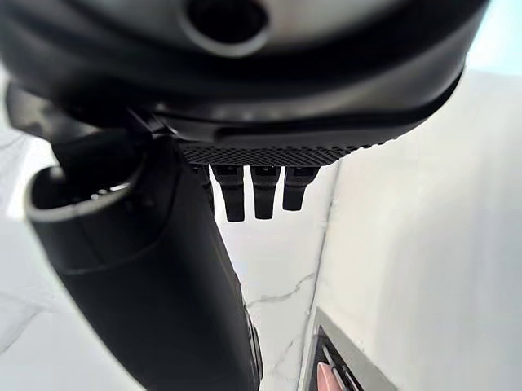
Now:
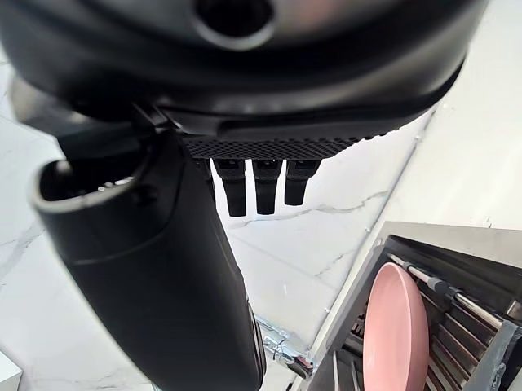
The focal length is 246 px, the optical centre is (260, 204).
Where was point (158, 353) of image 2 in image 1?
on the gripper
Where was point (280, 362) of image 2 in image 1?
out of view
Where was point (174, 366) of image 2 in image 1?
on the gripper
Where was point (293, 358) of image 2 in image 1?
out of view
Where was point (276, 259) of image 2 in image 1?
hidden
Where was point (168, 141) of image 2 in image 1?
on the gripper
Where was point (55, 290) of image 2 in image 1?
out of view
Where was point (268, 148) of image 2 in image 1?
on the gripper
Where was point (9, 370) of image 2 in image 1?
out of view
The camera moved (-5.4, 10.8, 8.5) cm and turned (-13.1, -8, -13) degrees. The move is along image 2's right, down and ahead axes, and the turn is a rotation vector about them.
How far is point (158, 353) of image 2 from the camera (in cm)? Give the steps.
Same point in image 1: it moves with the camera, so can't triangulate
Depth ≈ 6.7 cm
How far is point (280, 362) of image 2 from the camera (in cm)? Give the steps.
Same point in image 1: out of view, so can't triangulate
Depth ≈ 48.0 cm
